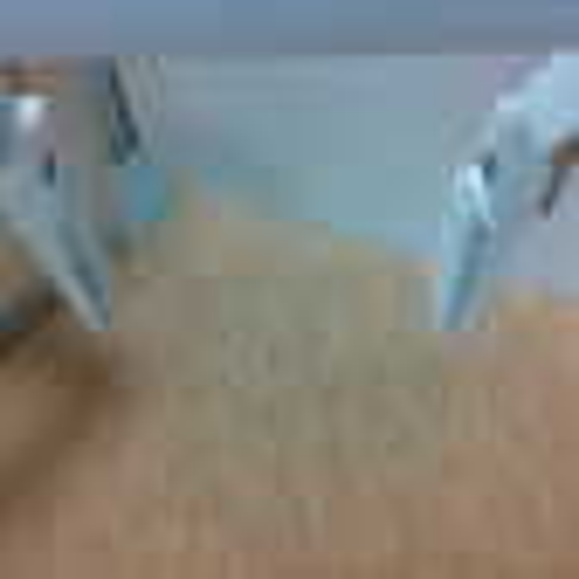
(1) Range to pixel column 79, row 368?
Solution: 40.8 centimeters
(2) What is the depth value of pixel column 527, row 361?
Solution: 37.1 centimeters
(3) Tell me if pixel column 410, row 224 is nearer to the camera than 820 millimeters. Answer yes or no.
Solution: Yes
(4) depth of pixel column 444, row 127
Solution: 37.7 centimeters
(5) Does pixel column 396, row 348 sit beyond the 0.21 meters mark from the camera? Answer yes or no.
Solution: Yes
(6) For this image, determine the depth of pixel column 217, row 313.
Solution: 42.6 centimeters
